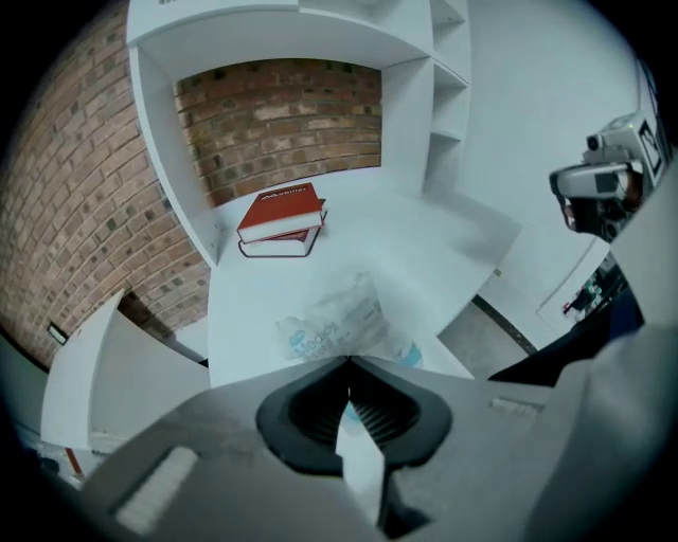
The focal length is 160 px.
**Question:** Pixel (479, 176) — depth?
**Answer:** Roughly 49.5 centimeters.

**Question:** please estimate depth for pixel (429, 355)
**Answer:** It's about 17.7 centimeters away.

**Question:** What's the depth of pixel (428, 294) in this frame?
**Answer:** It's about 24.2 centimeters away.

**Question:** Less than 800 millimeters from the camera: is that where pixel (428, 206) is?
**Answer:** Yes.

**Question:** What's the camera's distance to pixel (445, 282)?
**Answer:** 25.7 centimeters from the camera.

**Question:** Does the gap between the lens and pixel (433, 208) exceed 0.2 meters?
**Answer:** Yes.

